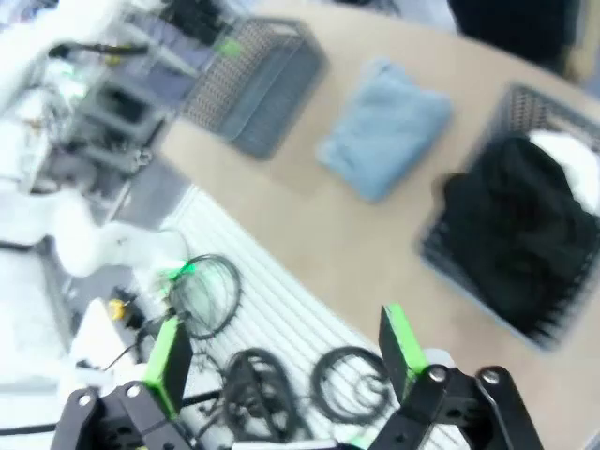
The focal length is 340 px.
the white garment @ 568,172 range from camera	319 mm
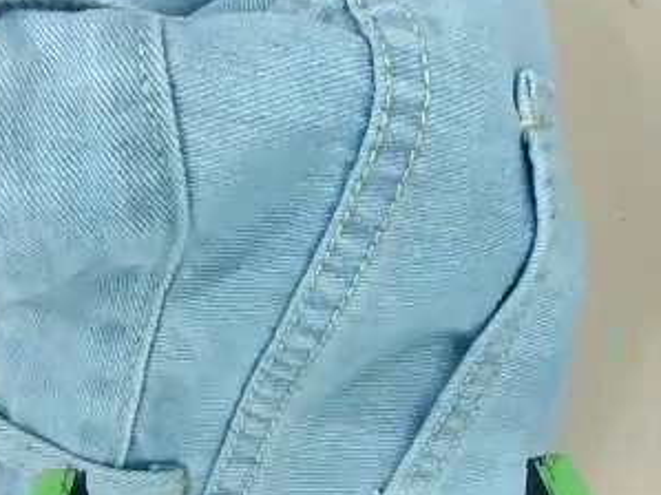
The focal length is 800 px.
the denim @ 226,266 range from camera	165 mm
